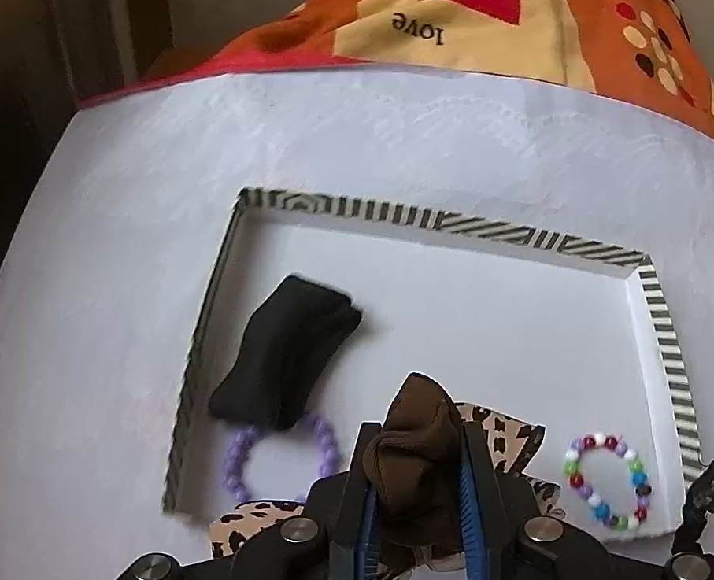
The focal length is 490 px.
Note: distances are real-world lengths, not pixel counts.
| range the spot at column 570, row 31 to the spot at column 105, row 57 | 0.61 m. |
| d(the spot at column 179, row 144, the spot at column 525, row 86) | 0.31 m. |
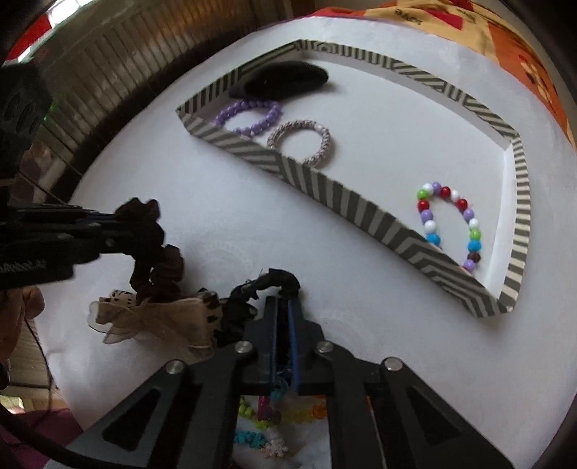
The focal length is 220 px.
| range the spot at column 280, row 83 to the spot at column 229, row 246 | 0.18 m. |
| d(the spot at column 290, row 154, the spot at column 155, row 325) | 0.16 m. |
